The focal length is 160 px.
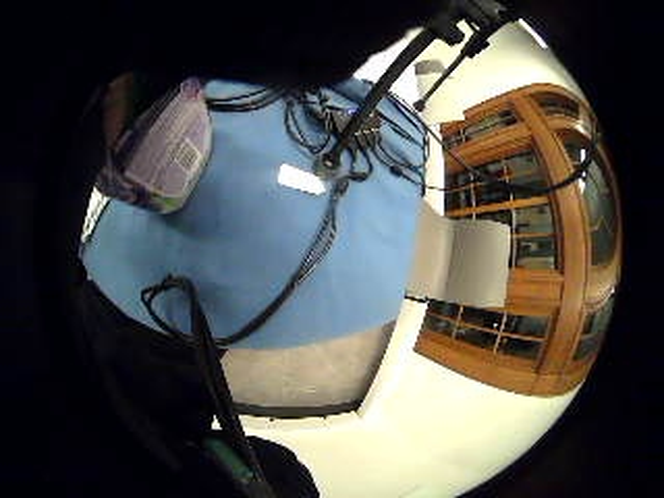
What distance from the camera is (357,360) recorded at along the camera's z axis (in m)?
1.028

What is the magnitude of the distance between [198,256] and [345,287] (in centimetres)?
17.9

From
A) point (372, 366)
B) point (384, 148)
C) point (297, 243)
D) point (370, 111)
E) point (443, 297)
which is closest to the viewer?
point (370, 111)

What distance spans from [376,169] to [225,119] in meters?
0.235

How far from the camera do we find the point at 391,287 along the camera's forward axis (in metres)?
0.237

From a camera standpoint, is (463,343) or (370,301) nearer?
(370,301)

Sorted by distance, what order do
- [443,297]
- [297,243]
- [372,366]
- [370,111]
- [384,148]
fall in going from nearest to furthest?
[370,111], [297,243], [384,148], [443,297], [372,366]

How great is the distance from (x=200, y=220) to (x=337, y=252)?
164mm

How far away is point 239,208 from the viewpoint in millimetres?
150

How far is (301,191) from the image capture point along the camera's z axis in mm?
181

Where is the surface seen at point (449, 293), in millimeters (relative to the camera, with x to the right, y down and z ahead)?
(586, 281, 681)

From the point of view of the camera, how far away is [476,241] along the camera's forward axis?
2.087 feet

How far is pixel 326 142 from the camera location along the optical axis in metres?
0.173

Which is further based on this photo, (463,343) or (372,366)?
(372,366)

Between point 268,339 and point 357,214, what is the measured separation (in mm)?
197

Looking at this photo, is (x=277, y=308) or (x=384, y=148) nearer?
(x=277, y=308)

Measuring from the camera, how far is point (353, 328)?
0.676ft

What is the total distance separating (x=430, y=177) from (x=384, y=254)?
112.0 centimetres

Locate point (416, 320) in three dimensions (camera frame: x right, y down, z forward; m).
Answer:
(0.590, 0.604, 1.009)

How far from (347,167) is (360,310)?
8.10 inches

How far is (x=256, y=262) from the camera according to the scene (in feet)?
0.510

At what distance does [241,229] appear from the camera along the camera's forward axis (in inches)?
5.92

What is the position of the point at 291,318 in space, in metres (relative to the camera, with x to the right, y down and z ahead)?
(-0.054, 0.093, 0.169)
